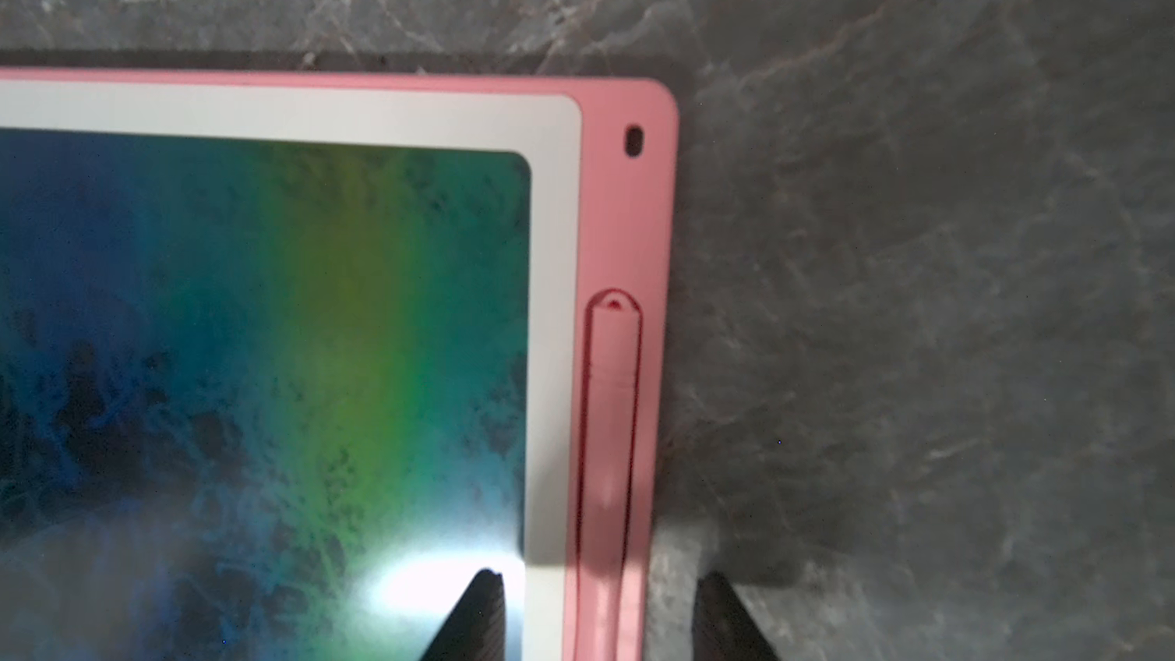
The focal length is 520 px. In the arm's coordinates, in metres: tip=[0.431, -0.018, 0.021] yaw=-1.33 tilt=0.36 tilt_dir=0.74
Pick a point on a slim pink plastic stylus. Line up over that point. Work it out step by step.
Slim pink plastic stylus: at (614, 325)
Going straight down, the gripper lands at: (620, 574)
Error right in the image ≈ -0.002 m
Error up in the image ≈ 0.046 m
Image right, in the arm's axes = (cos(yaw), sin(yaw)) = (cos(-1.33), sin(-1.33)) = (0.238, -0.971)
Image up, in the arm's axes = (-sin(yaw), cos(yaw)) = (0.971, 0.238)
Move = error right × image right + error up × image up = -0.002 × (0.238, -0.971) + 0.046 × (0.971, 0.238) = (0.044, 0.013) m
Target = tip + move = (0.431, -0.018) + (0.044, 0.013) = (0.475, -0.005) m
Distance to move = √(0.044² + 0.013²) = 0.046 m
Lined up already (within 0.02 m)? 0.046 ≥ 0.02, so no
